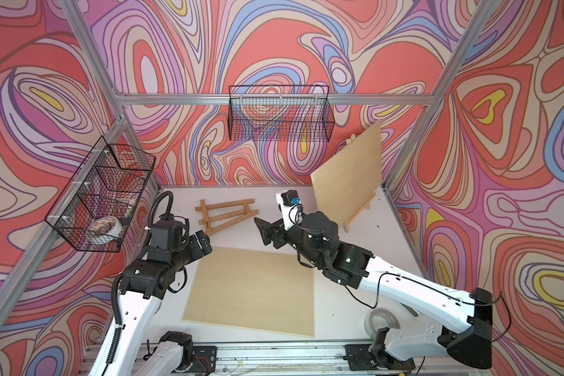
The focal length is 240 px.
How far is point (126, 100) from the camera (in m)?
0.90
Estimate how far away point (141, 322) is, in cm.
43.0
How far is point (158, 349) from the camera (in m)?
0.61
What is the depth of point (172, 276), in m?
0.51
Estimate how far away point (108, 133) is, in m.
0.87
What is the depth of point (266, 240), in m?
0.59
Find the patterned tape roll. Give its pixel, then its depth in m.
(112, 225), 0.728 m
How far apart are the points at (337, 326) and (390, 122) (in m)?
0.83
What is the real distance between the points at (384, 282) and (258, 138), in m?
0.80
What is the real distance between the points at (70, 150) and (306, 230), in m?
0.72
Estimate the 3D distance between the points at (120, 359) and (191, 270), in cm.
53.6
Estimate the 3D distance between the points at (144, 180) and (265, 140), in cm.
53.6
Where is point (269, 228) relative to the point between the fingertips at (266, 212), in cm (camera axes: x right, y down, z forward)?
0.5, 3.5, -9.2
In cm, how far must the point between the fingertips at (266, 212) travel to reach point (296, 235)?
13.2
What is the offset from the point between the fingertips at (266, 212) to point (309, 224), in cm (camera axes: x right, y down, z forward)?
8.0, 2.1, -18.3
